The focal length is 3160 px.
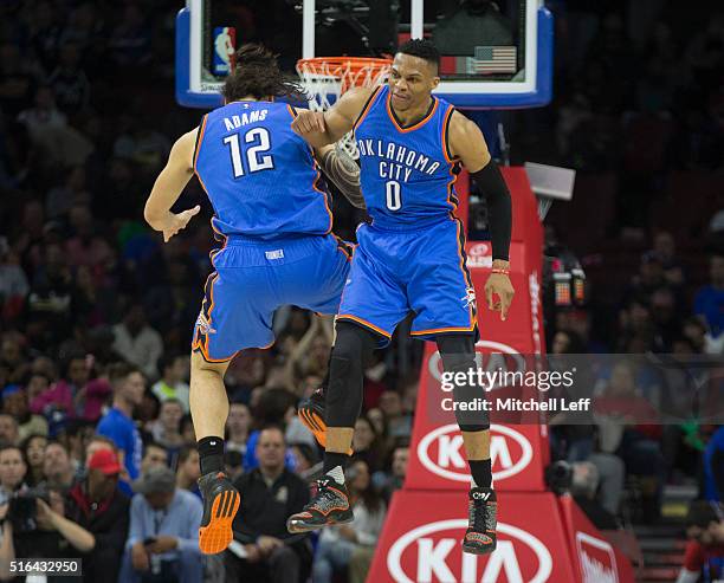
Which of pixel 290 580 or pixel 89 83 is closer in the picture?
pixel 290 580

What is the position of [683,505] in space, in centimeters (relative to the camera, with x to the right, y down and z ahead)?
(277, 185, 2731)

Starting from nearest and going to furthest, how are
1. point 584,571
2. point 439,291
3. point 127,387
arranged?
point 439,291, point 584,571, point 127,387

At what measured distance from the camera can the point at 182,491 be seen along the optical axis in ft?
75.6

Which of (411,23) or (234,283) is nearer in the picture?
(234,283)

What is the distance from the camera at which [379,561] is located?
62.3ft

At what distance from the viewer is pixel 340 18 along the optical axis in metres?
19.7

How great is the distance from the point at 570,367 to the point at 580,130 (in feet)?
44.8

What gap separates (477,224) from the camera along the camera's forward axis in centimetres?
2042

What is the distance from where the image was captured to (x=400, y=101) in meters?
15.1

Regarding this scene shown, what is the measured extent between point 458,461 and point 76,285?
1186cm

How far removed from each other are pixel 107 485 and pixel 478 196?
3.82 m

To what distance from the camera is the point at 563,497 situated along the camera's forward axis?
64.7 feet

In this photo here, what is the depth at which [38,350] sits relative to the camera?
3003cm

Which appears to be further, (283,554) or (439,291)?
(283,554)

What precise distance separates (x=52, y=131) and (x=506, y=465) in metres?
16.9

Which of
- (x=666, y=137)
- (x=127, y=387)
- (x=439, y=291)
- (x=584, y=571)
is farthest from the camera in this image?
(x=666, y=137)

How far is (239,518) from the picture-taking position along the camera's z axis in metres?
22.8

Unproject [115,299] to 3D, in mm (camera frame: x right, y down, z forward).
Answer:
(-2444, 82, 31344)

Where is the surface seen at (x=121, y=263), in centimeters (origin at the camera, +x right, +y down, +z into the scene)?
(-246, -29, 3234)

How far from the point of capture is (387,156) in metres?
15.3

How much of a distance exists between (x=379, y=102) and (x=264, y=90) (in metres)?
0.99

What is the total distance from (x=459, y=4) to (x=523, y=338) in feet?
7.01
